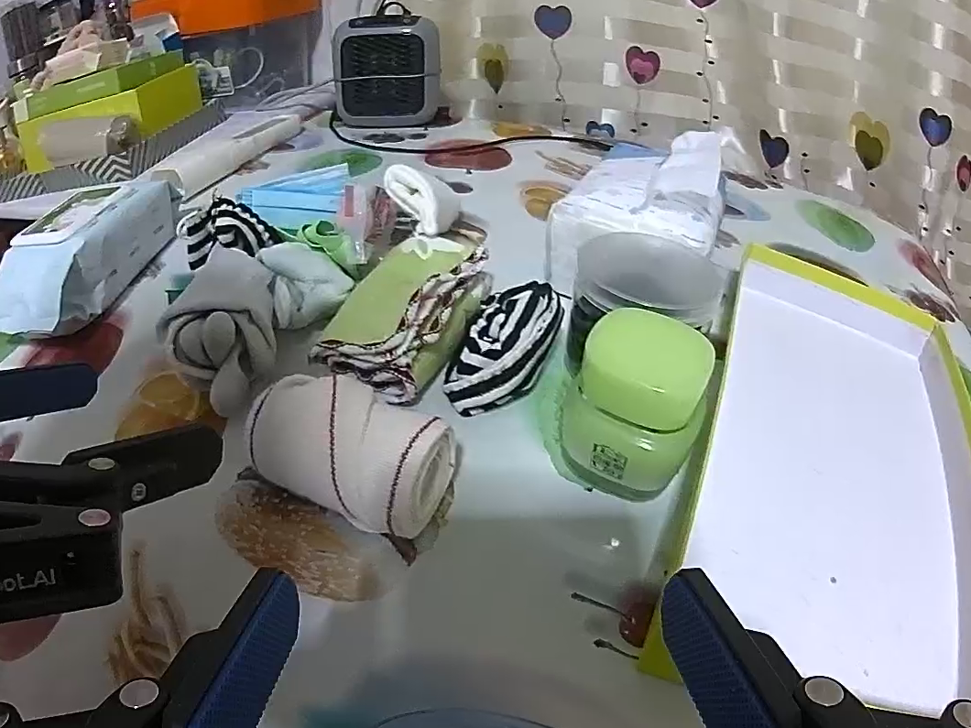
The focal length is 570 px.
Hey, quick question: would the white cloth near (328, 440) be too wide for the gripper if the fingers open to 0.8 inches? -> yes
I need the green-lidded jar at the white cloth near (328, 440). Do I move it left or right in the picture? -> left
Quick one: the green-lidded jar narrower than 4 inches? -> yes
